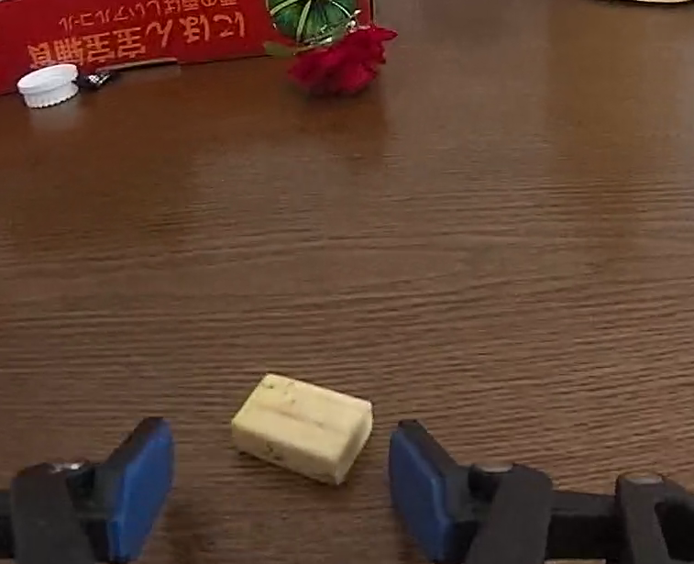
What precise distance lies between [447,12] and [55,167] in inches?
12.61

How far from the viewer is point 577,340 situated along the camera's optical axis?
0.202 m

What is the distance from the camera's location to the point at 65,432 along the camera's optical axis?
183mm

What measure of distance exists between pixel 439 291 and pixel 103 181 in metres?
0.174

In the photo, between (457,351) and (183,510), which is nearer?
(183,510)

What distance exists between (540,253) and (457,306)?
4.3 centimetres

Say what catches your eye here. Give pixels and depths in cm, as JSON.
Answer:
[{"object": "pale yellow block", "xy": [301, 428], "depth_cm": 16.5}]

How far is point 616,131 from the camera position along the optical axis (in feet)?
1.027

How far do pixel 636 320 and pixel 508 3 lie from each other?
38.2 centimetres

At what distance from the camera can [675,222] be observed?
0.249 meters

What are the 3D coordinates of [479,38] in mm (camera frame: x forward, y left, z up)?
(435, -91, 163)

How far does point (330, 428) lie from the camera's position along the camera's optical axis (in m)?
0.165

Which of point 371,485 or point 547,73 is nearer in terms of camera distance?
point 371,485

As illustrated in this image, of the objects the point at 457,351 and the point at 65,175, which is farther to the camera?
the point at 65,175

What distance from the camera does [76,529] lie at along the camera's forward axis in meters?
0.073

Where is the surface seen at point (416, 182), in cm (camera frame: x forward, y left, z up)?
(28.3, -2.9, 4.2)

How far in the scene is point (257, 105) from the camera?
36.1cm

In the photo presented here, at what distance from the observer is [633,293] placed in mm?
217
